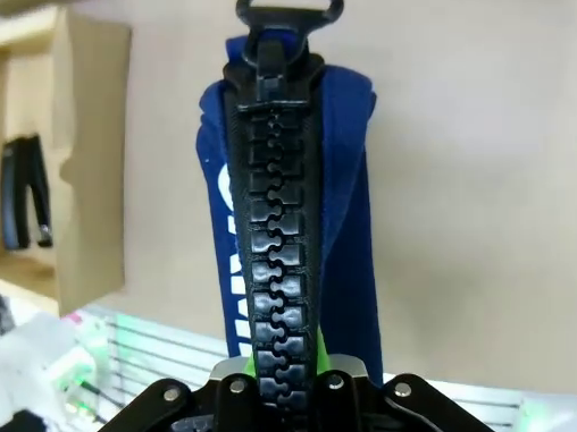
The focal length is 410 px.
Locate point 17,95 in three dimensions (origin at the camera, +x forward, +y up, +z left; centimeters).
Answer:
(37.0, 13.5, 29.3)

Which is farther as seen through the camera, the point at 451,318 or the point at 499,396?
the point at 499,396

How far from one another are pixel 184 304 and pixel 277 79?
0.953ft

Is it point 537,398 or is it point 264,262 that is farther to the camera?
point 537,398

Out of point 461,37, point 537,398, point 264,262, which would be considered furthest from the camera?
point 537,398

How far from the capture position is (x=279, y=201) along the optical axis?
9.7 centimetres

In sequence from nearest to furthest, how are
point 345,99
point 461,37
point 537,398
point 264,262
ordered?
point 264,262 < point 345,99 < point 461,37 < point 537,398

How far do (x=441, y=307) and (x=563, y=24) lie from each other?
0.229 metres

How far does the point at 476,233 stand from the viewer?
27.2cm

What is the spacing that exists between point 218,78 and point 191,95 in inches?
1.07

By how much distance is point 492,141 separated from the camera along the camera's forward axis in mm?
257

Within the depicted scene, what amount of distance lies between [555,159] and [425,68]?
111mm

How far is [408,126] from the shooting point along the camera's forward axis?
0.273 m

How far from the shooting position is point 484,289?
27.6 centimetres

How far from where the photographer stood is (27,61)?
1.178ft

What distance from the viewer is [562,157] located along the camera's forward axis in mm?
243

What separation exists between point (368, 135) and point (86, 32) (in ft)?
0.735

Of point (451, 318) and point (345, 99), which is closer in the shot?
point (345, 99)

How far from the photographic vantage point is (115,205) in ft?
1.115

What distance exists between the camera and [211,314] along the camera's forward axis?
0.346m

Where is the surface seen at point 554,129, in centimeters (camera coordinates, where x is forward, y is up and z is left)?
(24.1, 6.1, -18.5)

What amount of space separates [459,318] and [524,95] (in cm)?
16.7

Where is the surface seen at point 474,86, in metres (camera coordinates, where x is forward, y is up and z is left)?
(0.254, 0.089, -0.127)
